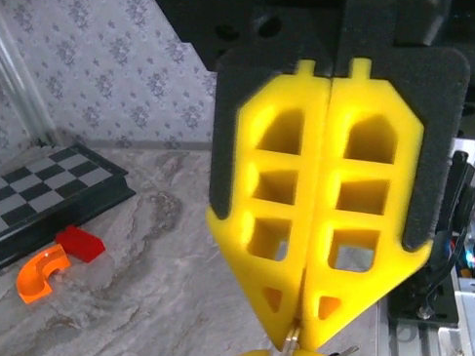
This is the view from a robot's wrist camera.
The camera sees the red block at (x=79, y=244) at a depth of 51.1 cm.
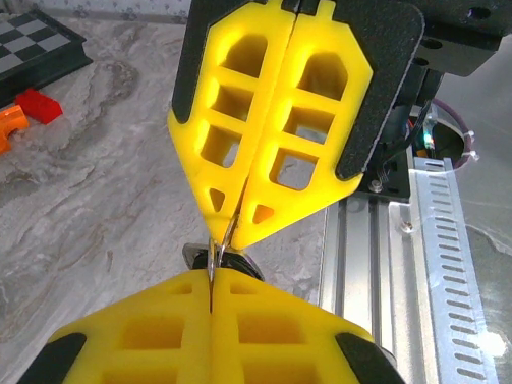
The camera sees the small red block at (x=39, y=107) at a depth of 54.2 cm.
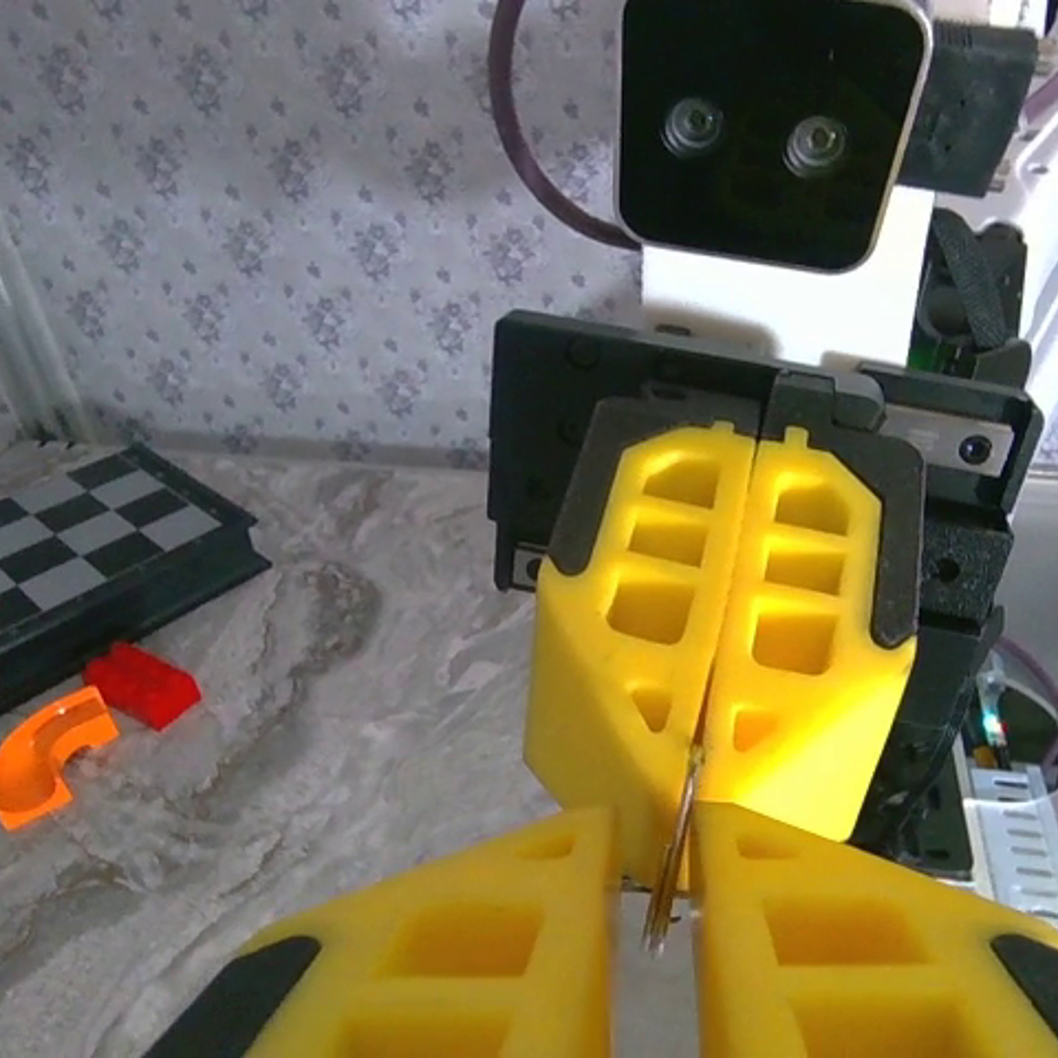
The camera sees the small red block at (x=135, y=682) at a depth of 50.7 cm.
